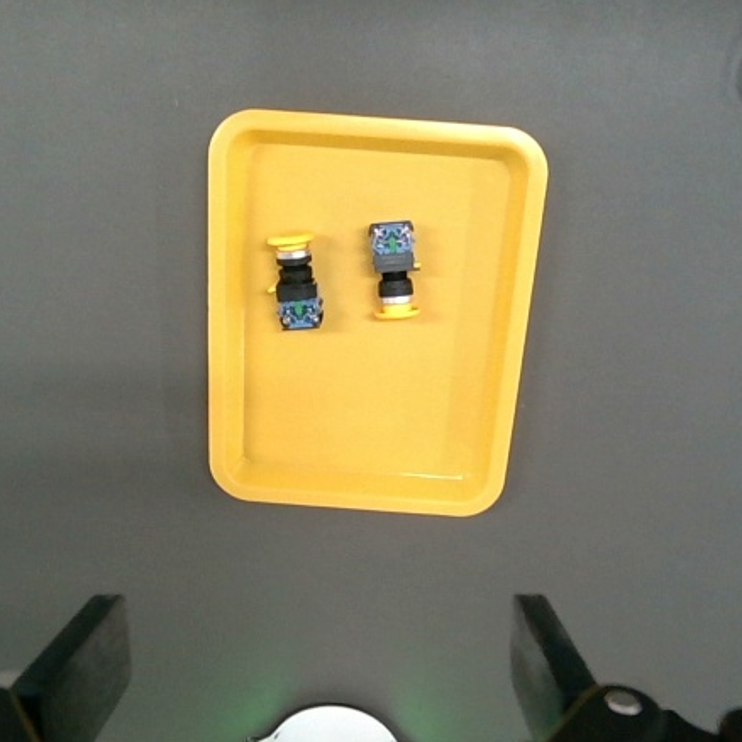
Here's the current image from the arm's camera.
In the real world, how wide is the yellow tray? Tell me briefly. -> The width across the yellow tray works out to 10 inches.
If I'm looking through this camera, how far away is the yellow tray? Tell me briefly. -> The estimated depth of the yellow tray from the camera is 24 inches.
